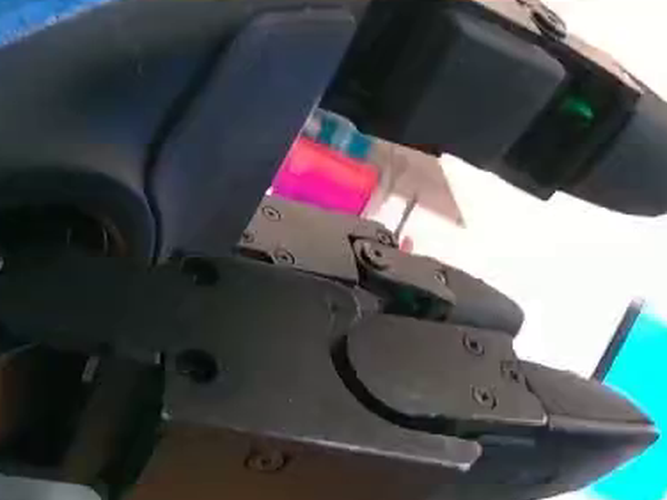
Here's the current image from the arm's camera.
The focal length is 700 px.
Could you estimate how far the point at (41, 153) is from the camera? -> Approx. 0.059 metres
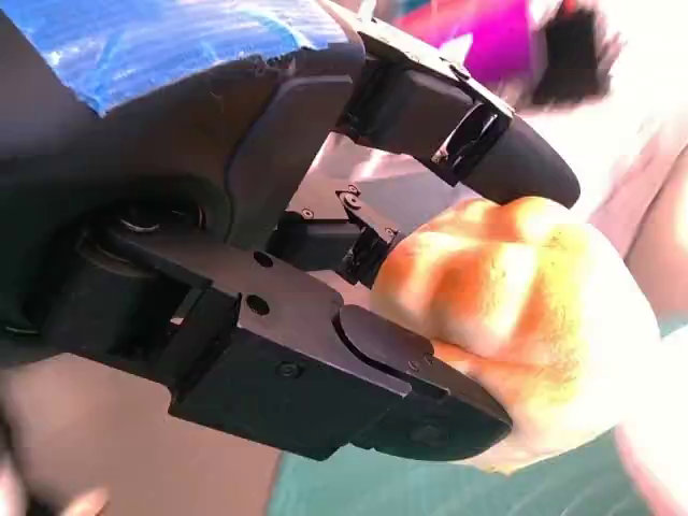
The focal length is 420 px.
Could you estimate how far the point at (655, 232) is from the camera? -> Approx. 1.807 metres
